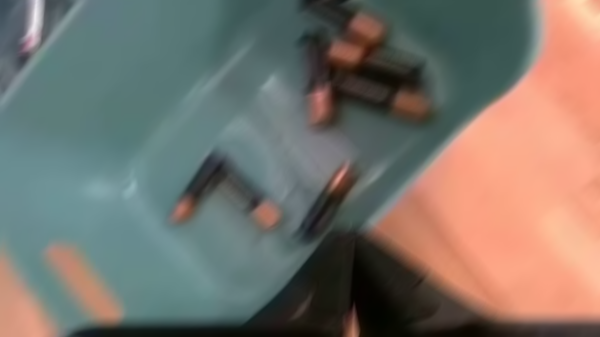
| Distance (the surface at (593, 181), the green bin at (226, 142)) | 0.189 meters. |
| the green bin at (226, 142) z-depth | 0.222 meters. |
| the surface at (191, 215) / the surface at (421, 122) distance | 0.138 meters. |
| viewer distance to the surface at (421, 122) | 0.195 meters. |
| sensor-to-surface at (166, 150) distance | 0.232 meters. |
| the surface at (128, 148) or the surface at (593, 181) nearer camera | The surface at (593, 181). |
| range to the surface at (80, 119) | 0.202 meters. |
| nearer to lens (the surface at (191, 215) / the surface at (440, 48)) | The surface at (440, 48). |
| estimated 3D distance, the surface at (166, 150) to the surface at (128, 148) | 0.023 meters. |
